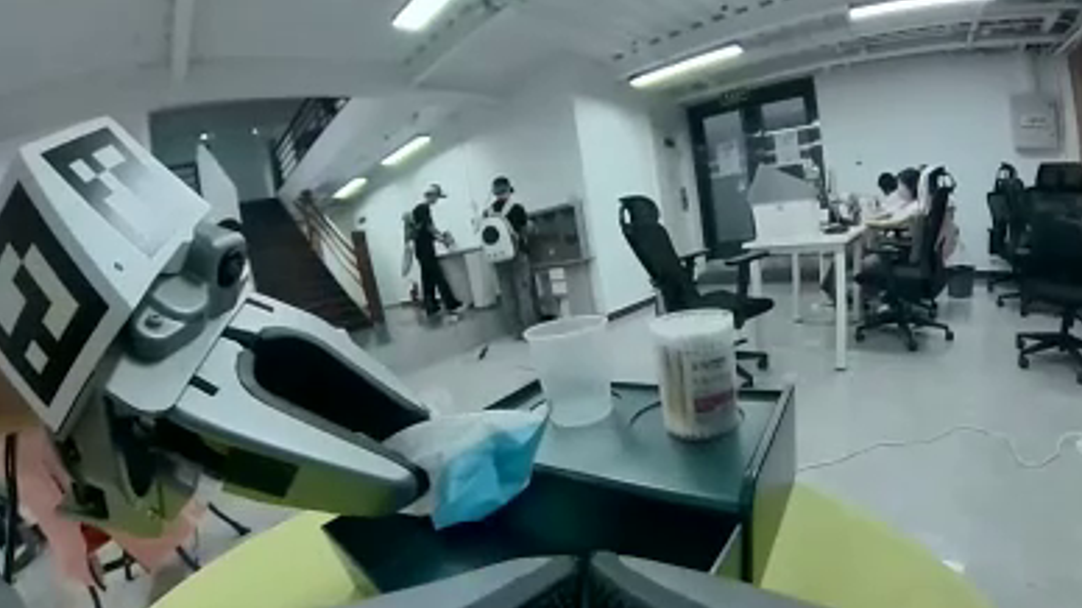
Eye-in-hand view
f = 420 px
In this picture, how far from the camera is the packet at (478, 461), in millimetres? About 164 mm.
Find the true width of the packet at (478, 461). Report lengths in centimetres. About 5.5 cm.
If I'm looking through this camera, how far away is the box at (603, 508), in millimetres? About 257 mm.
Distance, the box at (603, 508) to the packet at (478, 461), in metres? About 0.120 m.
